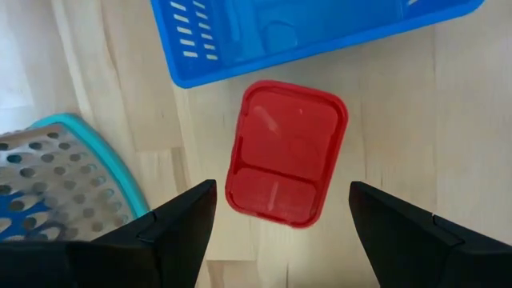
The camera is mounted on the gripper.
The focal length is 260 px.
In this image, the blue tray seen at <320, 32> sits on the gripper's right.
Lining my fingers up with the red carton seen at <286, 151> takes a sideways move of 0.2cm right.
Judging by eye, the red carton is 11.6cm from the camera.
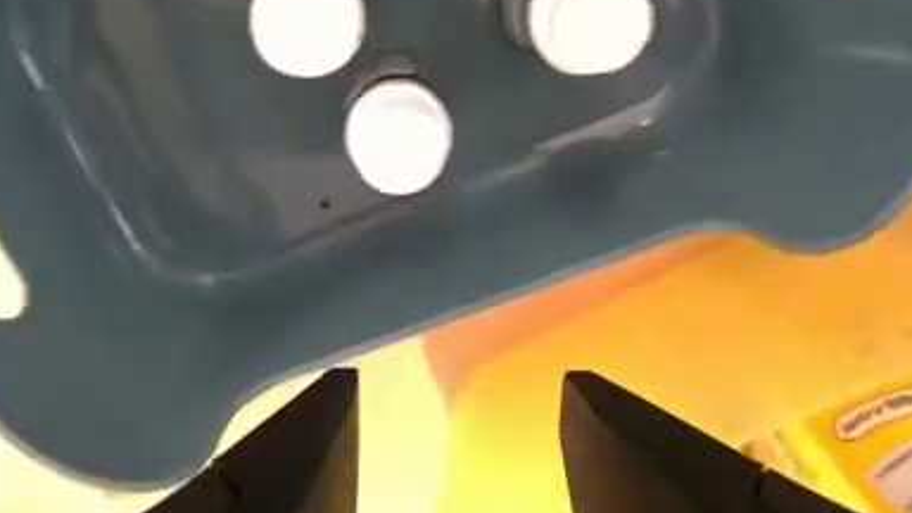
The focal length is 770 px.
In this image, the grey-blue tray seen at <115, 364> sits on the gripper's left.
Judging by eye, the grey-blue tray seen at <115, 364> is 14.7cm from the camera.
